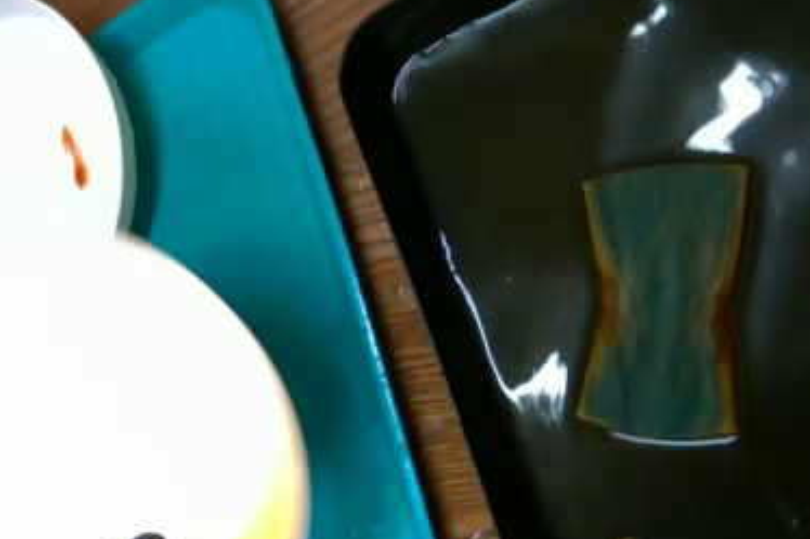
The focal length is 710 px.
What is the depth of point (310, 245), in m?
0.330
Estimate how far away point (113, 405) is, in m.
0.265
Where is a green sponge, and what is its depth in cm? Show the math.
Location: (668, 301)
Opposite edges: (658, 443), (666, 166)
Size in pixels = √((666 − 658)² + (443 − 166)²) = 277 px
True size ≈ 9.4 cm
Distance = focal length × true size ÷ size in pixels = 710 × 9.4 ÷ 277 = 24.1 cm
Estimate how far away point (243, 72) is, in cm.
34.6
